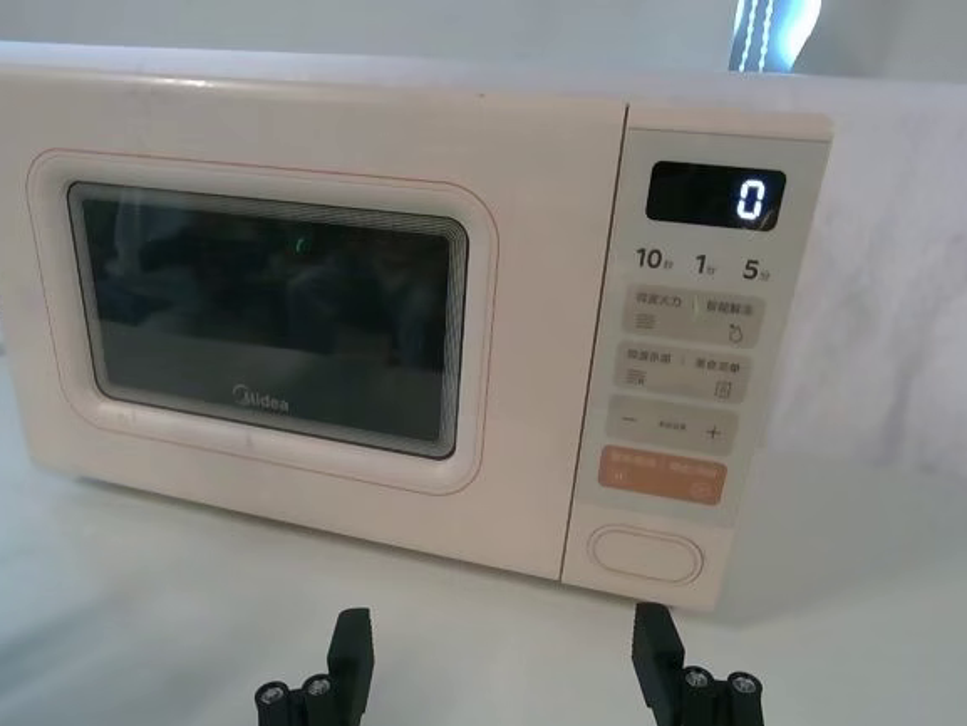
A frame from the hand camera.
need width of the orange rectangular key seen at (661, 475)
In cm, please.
2.2 cm
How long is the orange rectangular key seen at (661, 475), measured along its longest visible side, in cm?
5.9 cm
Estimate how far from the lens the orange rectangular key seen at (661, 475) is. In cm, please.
32.2 cm
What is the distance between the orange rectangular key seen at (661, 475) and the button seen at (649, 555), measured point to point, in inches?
1.8 in
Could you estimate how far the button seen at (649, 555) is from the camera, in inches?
13.4 in
